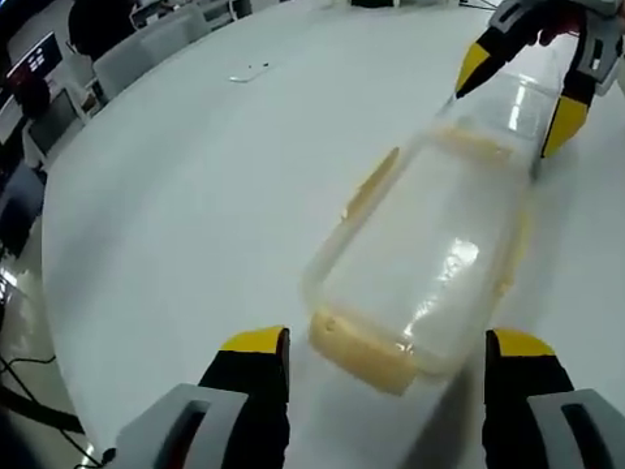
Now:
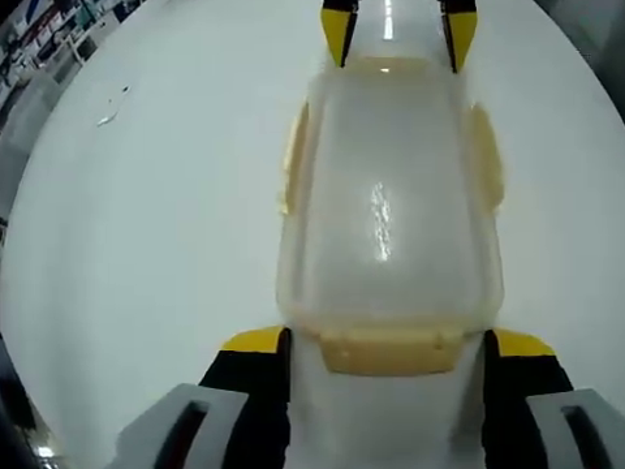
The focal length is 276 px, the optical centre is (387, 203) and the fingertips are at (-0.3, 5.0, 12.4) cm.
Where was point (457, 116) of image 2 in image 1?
[514, 209]
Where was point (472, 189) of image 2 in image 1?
[493, 268]
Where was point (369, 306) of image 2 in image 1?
[366, 308]
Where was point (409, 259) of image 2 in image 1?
[415, 295]
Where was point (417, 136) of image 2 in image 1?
[474, 210]
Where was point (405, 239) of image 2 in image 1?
[421, 279]
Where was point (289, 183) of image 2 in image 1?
[357, 196]
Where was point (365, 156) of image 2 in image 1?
[425, 207]
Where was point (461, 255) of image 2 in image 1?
[455, 314]
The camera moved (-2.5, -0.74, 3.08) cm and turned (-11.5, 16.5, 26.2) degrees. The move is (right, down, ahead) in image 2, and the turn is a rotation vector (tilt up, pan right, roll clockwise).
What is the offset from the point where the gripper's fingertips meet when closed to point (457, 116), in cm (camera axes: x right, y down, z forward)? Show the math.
Same point in image 1: (514, 209)
Lens distortion: too large to triangulate
Depth by eye ~ 17.6 cm
Right of the camera ~ 4.7 cm
Down from the camera ~ -5.9 cm
From the fingertips = (right, down, depth) - fingertips = (4.7, -5.9, 17.6) - (-0.3, 5.0, 12.4) = (5.0, -10.9, 5.2) cm
Would the fingertips close on that exact spot? no
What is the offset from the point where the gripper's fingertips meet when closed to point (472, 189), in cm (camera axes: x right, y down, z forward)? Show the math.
Same point in image 1: (493, 268)
Lens distortion: too large to triangulate
Depth by eye ~ 15.3 cm
Right of the camera = (x - centre x) * depth / focal length = (472 - 387) * 15.3 / 276 = 4.7 cm
Down from the camera = (y - centre y) * depth / focal length = (189 - 203) * 15.3 / 276 = -0.8 cm
From the fingertips = (right, down, depth) - fingertips = (4.7, -0.8, 15.3) - (-0.3, 5.0, 12.4) = (5.0, -5.8, 2.9) cm
Would the fingertips close on that exact spot? no
